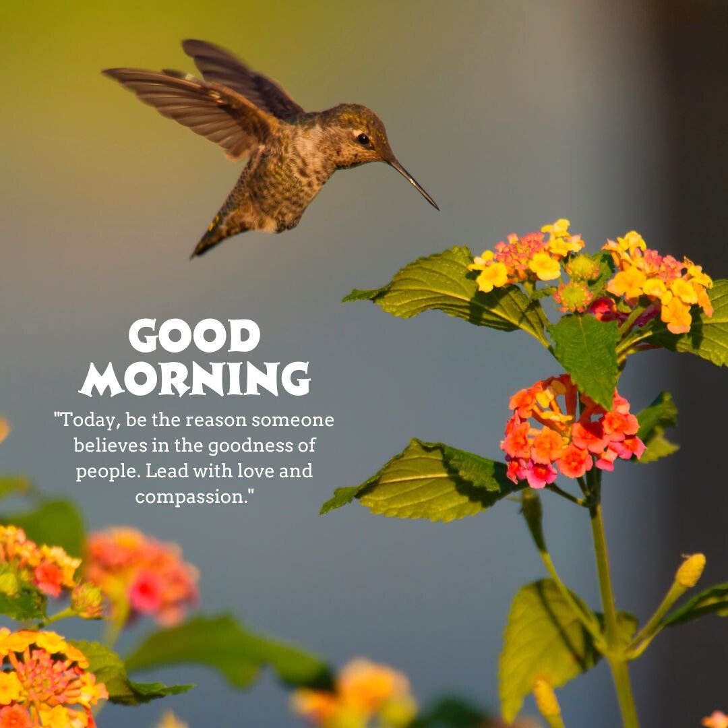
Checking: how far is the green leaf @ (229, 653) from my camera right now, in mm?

418 mm or so.

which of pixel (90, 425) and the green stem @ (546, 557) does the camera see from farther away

pixel (90, 425)

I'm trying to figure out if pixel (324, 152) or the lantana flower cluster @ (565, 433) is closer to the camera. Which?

The lantana flower cluster @ (565, 433) is nearer.

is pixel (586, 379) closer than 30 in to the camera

Yes

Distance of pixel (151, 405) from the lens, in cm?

Roughly 54.1 cm.

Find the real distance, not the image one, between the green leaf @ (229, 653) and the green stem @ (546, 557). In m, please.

The distance is about 0.108 m.

